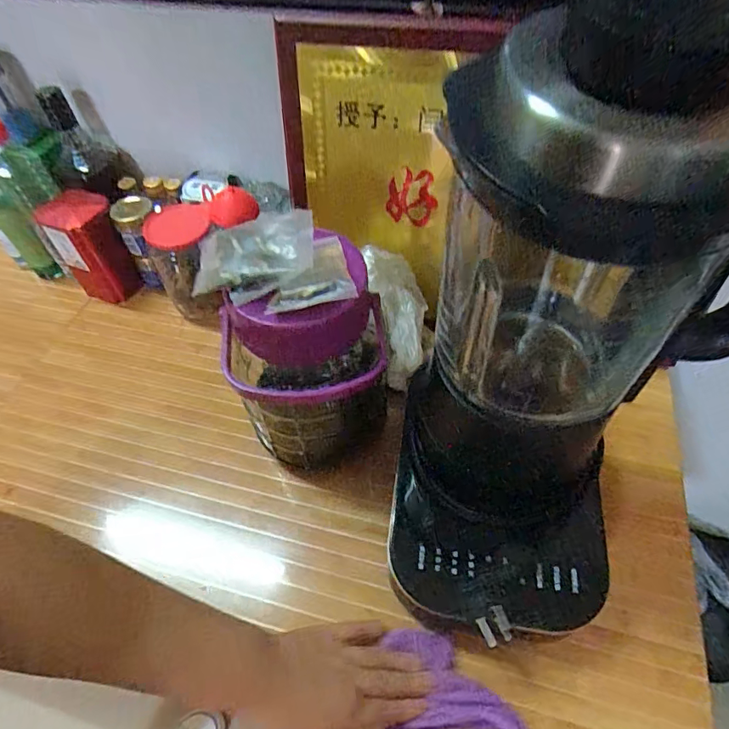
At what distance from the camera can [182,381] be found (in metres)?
0.64

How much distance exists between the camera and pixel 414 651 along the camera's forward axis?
0.44 meters

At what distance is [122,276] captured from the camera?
71.8cm

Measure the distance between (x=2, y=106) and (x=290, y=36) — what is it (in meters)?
0.43

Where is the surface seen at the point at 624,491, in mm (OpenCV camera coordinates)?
(286, 140, 530)

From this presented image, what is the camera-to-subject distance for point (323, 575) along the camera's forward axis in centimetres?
49.0

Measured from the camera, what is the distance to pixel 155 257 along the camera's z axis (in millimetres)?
685

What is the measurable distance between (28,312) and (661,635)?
0.90 meters

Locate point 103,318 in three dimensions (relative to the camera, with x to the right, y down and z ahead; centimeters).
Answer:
(-38.8, -6.9, 71.7)

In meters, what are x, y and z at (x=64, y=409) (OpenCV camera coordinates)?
(-0.388, 0.058, 0.626)

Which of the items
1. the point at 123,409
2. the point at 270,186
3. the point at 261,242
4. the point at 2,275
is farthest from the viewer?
the point at 2,275

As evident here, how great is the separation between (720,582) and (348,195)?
1015 millimetres

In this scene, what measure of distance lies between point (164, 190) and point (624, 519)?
2.335 feet

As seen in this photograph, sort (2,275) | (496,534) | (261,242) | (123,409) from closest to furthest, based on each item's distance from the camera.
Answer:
(261,242) → (496,534) → (123,409) → (2,275)

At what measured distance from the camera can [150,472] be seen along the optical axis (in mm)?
567

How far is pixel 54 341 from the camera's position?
2.278 feet

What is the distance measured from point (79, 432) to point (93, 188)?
0.35 meters

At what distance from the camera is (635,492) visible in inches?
20.84

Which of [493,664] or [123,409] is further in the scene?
[123,409]

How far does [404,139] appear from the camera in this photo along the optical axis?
1.655 ft

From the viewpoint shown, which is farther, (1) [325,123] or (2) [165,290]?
(2) [165,290]

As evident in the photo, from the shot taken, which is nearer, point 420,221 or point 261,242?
point 261,242

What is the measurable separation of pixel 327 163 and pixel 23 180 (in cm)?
44.8
